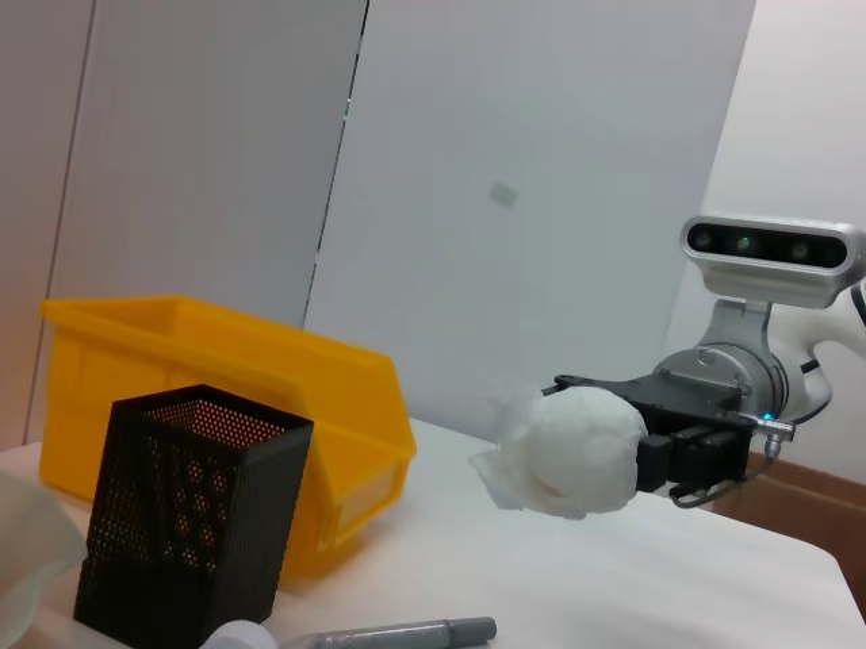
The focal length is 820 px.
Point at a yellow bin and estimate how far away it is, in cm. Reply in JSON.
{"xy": [142, 345], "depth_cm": 49.5}
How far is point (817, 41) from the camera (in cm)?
245.3
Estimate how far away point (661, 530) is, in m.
0.740
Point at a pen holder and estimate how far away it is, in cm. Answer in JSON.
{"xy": [203, 463], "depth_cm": 36.9}
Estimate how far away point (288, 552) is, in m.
0.476
